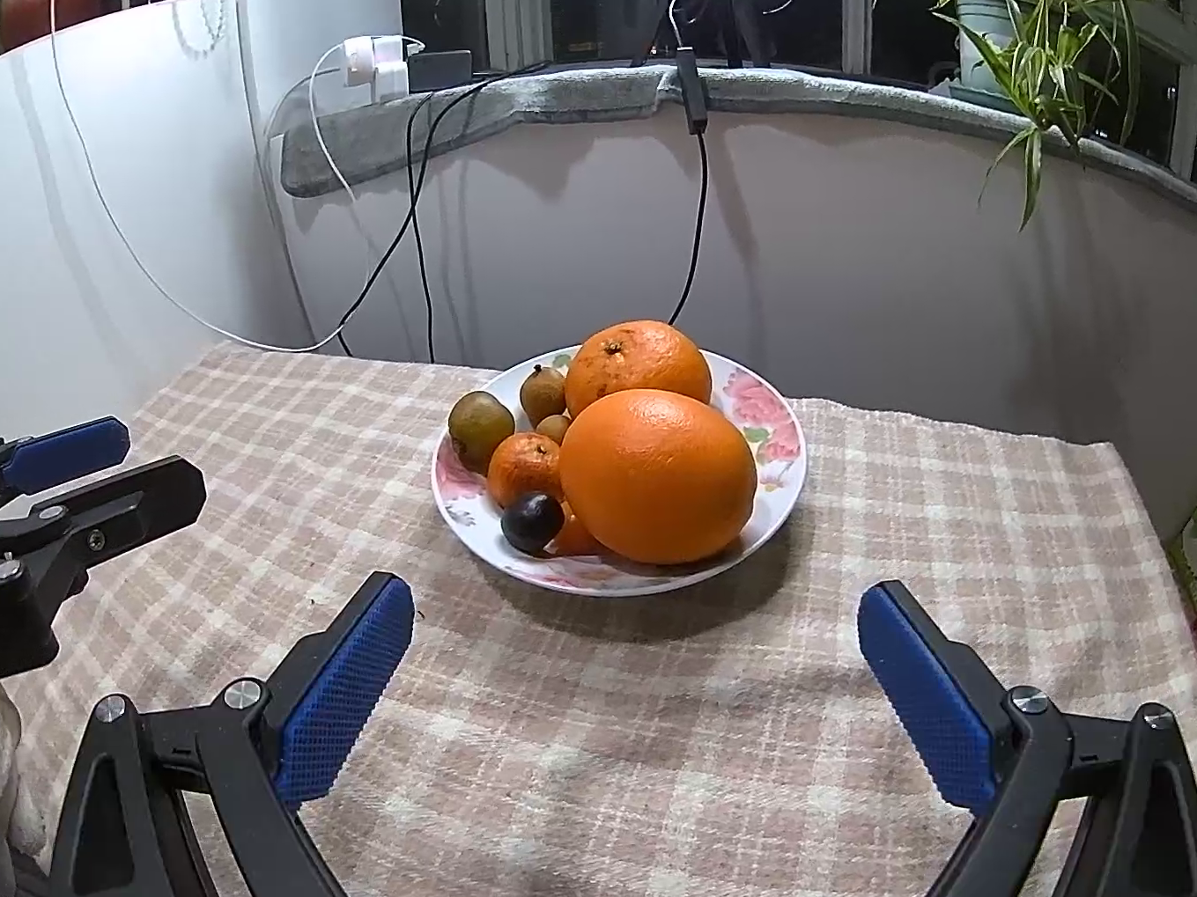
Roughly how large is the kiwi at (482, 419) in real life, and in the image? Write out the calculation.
True size ~ 3.1 cm
Opposite edges: (458, 453), (497, 401)
Size in the image = sqrt((497 - 458)**2 + (453 - 401)**2) = 65 px
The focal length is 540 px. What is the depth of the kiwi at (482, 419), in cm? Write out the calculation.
Distance from the camera = focal length * true size / size in the image = 540 * 3.1 / 65 = 25.8 cm
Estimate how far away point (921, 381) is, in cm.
44.5
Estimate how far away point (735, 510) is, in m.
0.18
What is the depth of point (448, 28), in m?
0.82
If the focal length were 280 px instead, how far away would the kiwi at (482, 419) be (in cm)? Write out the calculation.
Distance from the camera = focal length * true size / size in the image = 280 * 3.1 / 65 = 13.4 cm
